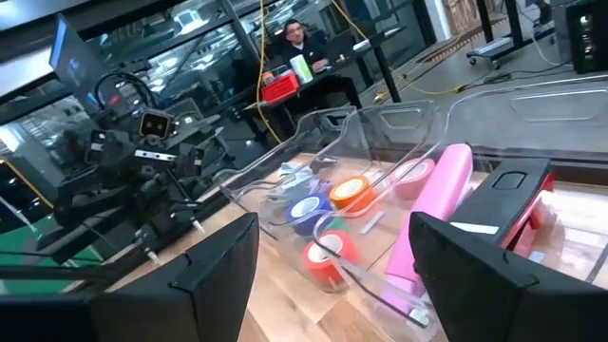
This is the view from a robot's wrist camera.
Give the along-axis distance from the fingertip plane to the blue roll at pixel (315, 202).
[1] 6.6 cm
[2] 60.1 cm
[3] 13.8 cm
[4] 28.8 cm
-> [4] 28.8 cm
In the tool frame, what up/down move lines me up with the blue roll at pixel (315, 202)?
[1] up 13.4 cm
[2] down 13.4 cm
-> [2] down 13.4 cm
